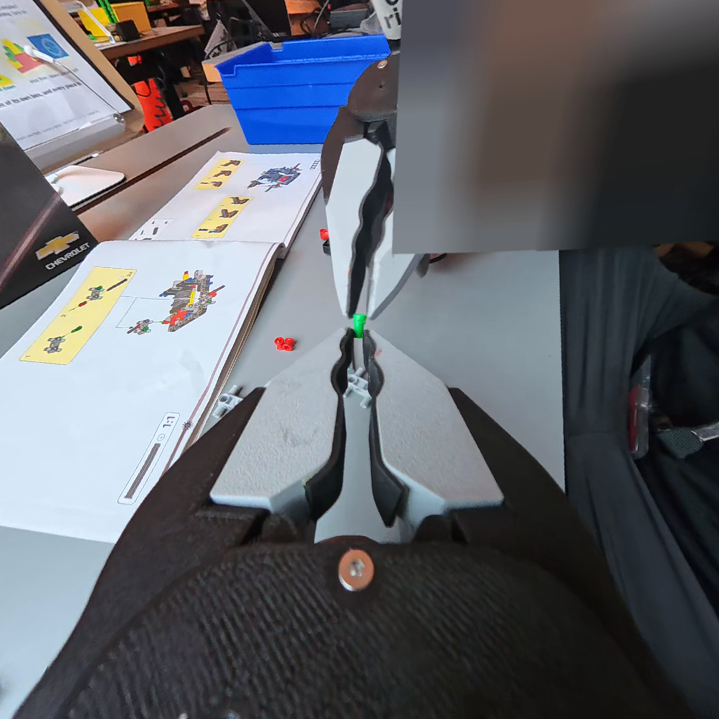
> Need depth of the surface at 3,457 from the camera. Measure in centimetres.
19 centimetres.
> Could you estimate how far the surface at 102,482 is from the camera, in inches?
The depth is 7 inches.
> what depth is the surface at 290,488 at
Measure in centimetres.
Looks like 7 centimetres.
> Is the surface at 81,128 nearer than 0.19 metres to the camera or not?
no
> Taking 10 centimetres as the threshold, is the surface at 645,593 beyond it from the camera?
yes
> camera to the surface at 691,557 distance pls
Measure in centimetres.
Around 20 centimetres.
